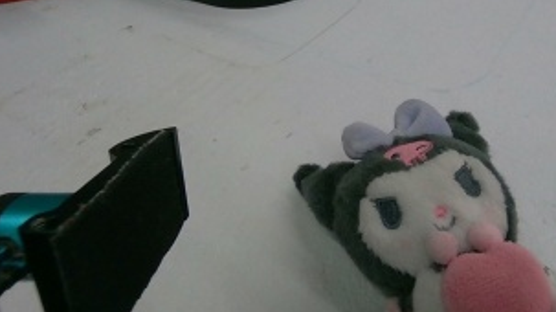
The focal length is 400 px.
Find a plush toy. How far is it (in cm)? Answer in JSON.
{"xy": [411, 204], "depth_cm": 12.9}
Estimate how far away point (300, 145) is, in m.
0.225
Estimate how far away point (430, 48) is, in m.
0.287
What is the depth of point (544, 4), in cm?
32.0
